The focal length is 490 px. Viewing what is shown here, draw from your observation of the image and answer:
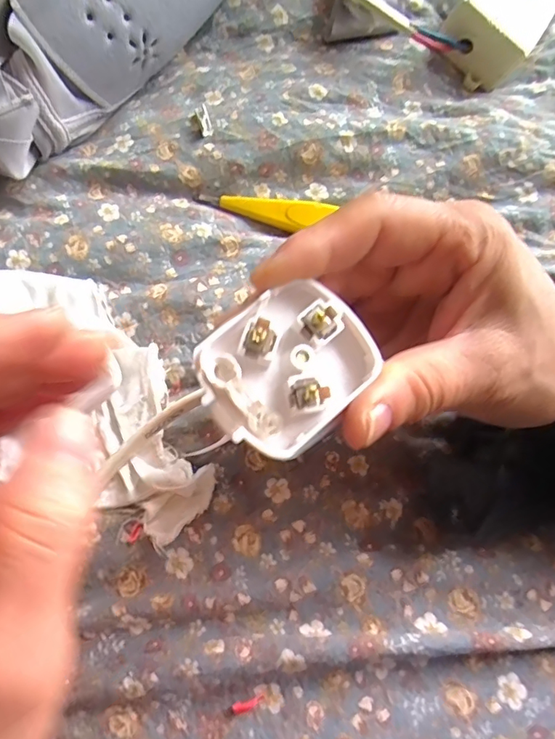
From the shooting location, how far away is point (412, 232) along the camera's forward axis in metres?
0.16

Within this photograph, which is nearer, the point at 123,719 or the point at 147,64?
the point at 123,719

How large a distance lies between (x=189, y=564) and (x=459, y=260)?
163 mm

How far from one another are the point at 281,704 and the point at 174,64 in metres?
0.35

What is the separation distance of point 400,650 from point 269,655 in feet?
0.17

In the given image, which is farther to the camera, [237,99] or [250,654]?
[237,99]

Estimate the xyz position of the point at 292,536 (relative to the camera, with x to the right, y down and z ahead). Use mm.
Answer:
(7, 73, 216)

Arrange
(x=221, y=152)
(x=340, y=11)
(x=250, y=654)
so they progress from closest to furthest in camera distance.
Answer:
(x=250, y=654)
(x=221, y=152)
(x=340, y=11)

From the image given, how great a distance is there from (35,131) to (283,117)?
134mm

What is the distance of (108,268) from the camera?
26.1cm

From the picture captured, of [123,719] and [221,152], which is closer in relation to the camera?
[123,719]

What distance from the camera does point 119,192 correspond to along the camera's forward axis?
0.917 feet

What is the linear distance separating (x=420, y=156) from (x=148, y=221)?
160 mm

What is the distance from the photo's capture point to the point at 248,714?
0.633 ft

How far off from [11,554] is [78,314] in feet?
0.54

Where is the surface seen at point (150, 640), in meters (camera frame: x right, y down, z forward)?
(-0.052, 0.112, 0.203)

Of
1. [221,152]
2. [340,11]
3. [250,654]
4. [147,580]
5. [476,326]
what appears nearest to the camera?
[476,326]

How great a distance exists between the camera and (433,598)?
0.21 meters

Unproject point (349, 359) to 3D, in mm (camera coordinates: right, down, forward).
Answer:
(23, -3, 156)

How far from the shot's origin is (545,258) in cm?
27.2

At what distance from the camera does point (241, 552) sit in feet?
0.70

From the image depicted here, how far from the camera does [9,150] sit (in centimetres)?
24.2

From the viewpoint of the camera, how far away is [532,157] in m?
0.28
